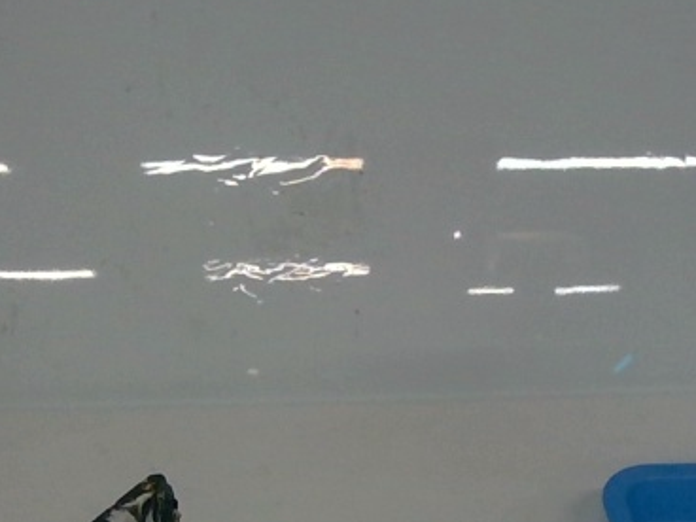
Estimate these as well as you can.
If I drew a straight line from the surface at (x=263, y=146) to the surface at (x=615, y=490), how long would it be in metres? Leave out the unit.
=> 0.36
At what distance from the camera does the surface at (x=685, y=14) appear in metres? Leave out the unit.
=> 0.58
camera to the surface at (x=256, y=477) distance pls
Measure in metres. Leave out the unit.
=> 0.52
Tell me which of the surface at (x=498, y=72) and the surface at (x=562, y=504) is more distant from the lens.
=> surface at (x=498, y=72)
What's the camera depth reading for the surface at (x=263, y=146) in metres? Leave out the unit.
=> 0.60
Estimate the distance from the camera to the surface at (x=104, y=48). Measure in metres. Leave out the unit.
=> 0.60
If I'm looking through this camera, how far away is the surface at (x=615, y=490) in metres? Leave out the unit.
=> 0.43
